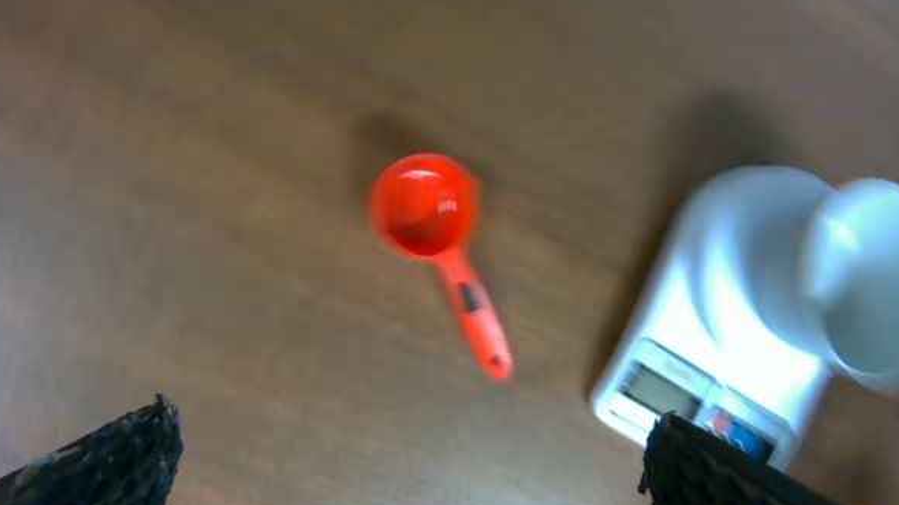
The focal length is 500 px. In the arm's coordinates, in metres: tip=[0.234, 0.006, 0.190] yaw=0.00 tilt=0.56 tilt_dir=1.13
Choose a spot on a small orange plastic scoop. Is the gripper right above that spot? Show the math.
Small orange plastic scoop: pixel (423, 197)
Where the gripper would land: (329, 334)
Error right in the image ~ 0.052 m
Error up in the image ~ 0.082 m
Image right, in the arm's axes = (cos(yaw), sin(yaw)) = (cos(0.00), sin(0.00)) = (1.000, 0.000)
Image up, in the arm's axes = (-sin(yaw), cos(yaw)) = (0.000, 1.000)
Move = error right * image right + error up * image up = 0.052 * (1.000, 0.000) + 0.082 * (0.000, 1.000) = (0.052, 0.082) m
Goal = tip + move = (0.234, 0.006) + (0.052, 0.082) = (0.286, 0.088) m
Distance to move = sqrt(0.052**2 + 0.082**2) = 0.097 m
Lined up (within 0.02 m)? 0.097 >= 0.02, so no
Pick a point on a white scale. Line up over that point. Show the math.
White scale: pixel (703, 366)
Where the gripper would land: (329, 334)
Error right in the image ~ 0.248 m
Error up in the image ~ -0.024 m
Image right, in the arm's axes = (cos(yaw), sin(yaw)) = (cos(0.00), sin(0.00)) = (1.000, 0.000)
Image up, in the arm's axes = (-sin(yaw), cos(yaw)) = (0.000, 1.000)
Move = error right * image right + error up * image up = 0.248 * (1.000, 0.000) + (-0.024) * (0.000, 1.000) = (0.248, -0.024) m
Goal = tip + move = (0.234, 0.006) + (0.248, -0.024) = (0.482, -0.018) m
Distance to move = sqrt(0.248**2 + (-0.024)**2) = 0.249 m
Lined up already (within 0.02 m)? 0.249 >= 0.02, so no
